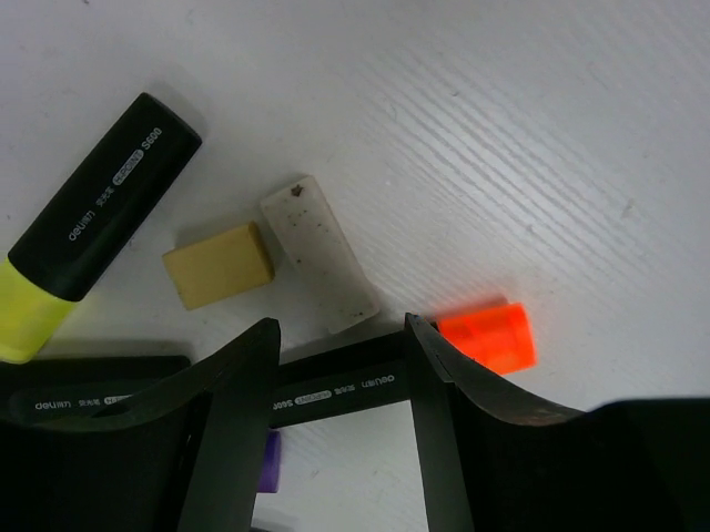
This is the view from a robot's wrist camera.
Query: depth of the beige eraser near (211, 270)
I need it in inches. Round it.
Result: 6in
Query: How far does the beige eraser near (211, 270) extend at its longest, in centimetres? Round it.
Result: 3cm
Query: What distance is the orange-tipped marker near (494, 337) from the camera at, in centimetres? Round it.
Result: 16cm
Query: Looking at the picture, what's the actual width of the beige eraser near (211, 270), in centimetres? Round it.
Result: 2cm
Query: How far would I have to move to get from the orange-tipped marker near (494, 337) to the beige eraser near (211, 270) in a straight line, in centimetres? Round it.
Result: 10cm
